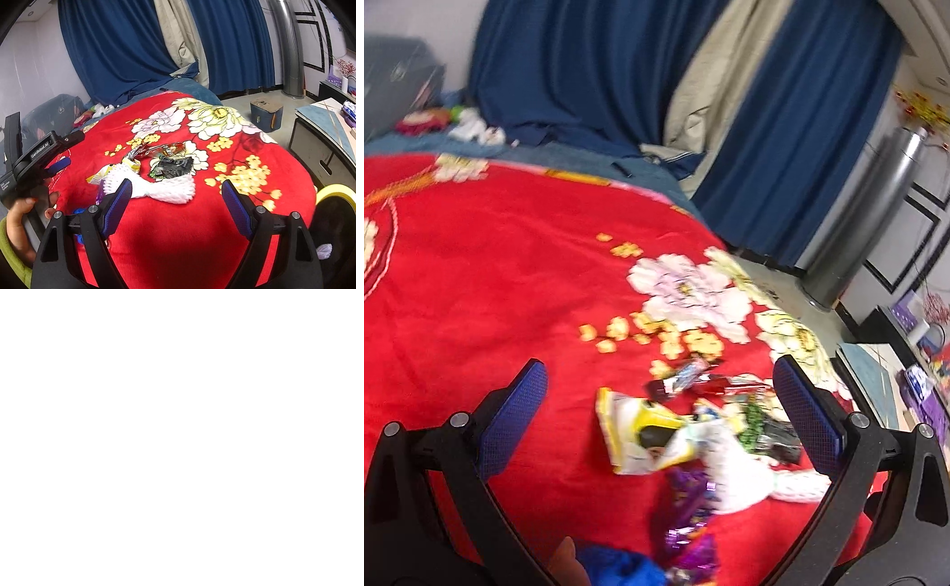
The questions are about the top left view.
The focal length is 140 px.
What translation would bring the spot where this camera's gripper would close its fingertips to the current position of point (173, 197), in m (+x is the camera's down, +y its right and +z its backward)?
(0.031, -0.006, -0.040)

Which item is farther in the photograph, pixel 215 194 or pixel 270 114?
pixel 270 114

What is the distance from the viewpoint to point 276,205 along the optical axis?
0.129 m

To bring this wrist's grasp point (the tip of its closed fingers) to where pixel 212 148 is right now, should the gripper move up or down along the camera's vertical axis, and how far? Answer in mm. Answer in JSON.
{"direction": "up", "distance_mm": 31}

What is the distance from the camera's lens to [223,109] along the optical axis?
32.7cm

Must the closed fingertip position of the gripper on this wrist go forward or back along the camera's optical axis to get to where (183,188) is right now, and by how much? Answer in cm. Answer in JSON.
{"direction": "forward", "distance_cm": 3.9}

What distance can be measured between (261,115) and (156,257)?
1.242m

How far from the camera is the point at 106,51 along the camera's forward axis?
114.4cm

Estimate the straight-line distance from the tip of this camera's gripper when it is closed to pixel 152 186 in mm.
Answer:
77

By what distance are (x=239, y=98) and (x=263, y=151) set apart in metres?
1.873

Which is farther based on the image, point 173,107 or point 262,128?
point 262,128

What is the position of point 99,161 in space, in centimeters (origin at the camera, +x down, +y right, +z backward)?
(4.0, -19.9, -30.8)

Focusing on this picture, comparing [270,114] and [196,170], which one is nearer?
[196,170]

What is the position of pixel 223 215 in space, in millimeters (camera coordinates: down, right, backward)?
(86, 58, -146)

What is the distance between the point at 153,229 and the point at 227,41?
1.943 meters

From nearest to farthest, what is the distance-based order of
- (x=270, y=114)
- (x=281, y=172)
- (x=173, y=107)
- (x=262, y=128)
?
(x=281, y=172) < (x=173, y=107) < (x=270, y=114) < (x=262, y=128)

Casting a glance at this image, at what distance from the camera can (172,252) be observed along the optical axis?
0.403 feet

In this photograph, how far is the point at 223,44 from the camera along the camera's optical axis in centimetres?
129.0

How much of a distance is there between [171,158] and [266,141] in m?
0.182

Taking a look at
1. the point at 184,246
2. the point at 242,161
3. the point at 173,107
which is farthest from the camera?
the point at 173,107

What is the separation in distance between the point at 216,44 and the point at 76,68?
1.786m

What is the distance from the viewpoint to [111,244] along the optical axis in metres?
0.141

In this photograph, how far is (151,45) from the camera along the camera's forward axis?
1240 mm

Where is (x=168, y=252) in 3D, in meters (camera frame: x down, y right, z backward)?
(0.125, -0.010, -0.124)

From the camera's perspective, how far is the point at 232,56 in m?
1.398

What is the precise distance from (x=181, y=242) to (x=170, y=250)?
0.69 inches

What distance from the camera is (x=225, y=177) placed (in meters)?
0.198
